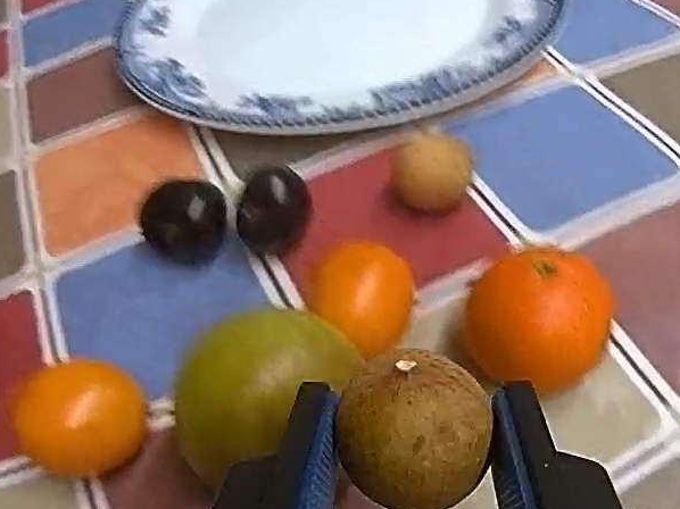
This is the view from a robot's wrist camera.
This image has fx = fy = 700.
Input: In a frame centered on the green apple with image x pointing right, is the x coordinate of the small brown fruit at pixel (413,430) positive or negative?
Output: positive
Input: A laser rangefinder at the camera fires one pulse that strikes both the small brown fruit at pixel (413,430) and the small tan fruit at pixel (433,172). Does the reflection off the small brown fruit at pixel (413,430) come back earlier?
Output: yes
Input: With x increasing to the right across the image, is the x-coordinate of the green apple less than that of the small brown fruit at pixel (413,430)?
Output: yes
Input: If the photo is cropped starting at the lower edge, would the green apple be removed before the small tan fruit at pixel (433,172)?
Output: yes
